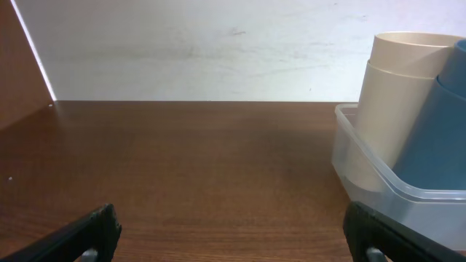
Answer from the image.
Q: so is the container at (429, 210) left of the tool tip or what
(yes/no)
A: No.
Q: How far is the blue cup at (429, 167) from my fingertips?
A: 0.230 m.
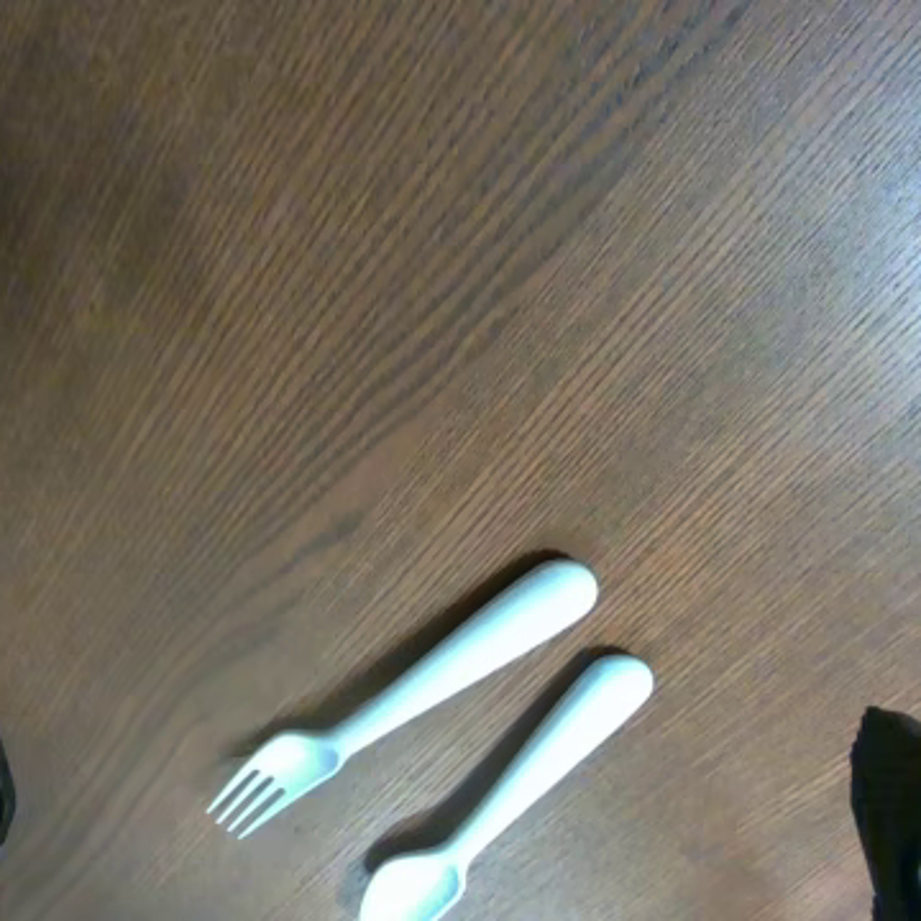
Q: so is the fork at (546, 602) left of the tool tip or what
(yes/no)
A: No.
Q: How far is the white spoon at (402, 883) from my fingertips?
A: 0.246 m.
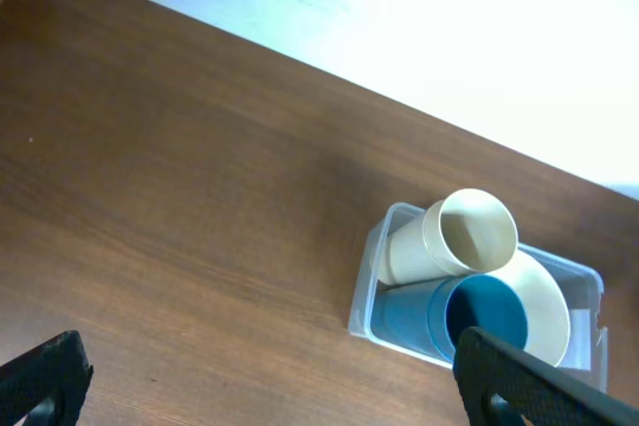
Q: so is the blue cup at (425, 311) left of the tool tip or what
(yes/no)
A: No.
